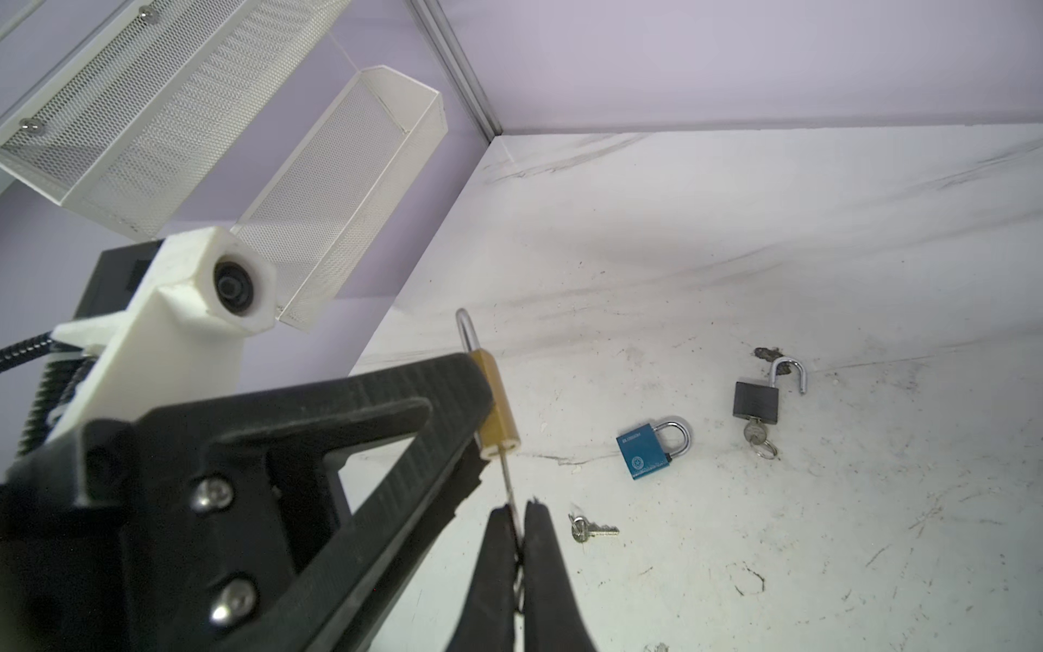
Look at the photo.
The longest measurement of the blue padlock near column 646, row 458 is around 2.5 inches.
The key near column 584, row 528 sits 13.3 inches from the camera.
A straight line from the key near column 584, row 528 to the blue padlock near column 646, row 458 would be 3.3 inches long.
